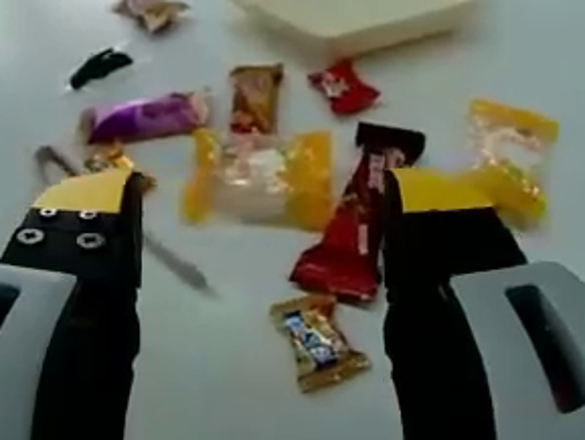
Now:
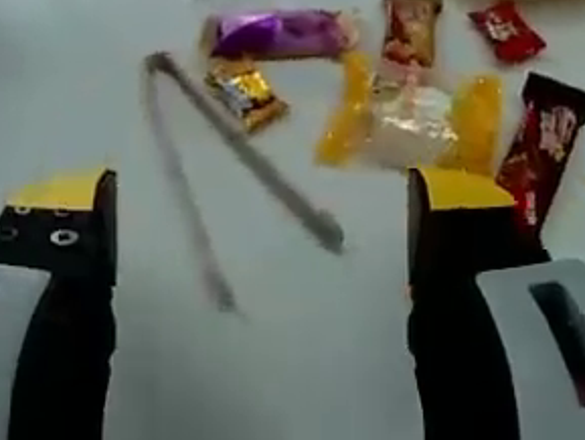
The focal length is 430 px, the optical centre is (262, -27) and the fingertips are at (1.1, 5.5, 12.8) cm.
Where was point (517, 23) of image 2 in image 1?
[350, 79]
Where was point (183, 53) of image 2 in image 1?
[65, 144]
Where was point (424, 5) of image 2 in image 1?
[264, 75]
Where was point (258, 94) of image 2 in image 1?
[127, 172]
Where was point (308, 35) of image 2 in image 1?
[163, 117]
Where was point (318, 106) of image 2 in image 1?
[178, 176]
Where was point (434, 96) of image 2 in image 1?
[270, 157]
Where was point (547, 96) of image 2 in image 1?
[377, 140]
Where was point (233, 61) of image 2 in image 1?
[107, 146]
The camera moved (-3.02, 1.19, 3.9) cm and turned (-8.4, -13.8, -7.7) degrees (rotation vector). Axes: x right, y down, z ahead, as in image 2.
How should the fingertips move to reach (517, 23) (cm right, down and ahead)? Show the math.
In image 1: (350, 79)
Lens distortion: too large to triangulate
Depth by eye ≈ 19.8 cm
Right of the camera ≈ 13.5 cm
Down from the camera ≈ 2.6 cm
From the fingertips = (right, down, depth) − fingertips = (13.5, 2.6, 19.8) − (1.1, 5.5, 12.8) = (12.4, -2.9, 7.0) cm
Between the fingers? no
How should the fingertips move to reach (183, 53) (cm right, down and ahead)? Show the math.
In image 1: (65, 144)
Lens distortion: too large to triangulate
Depth by eye ≈ 24.0 cm
Right of the camera ≈ -4.6 cm
Down from the camera ≈ 4.6 cm
From the fingertips = (right, down, depth) − fingertips = (-4.6, 4.6, 24.0) − (1.1, 5.5, 12.8) = (-5.7, -0.9, 11.2) cm
Between the fingers? no
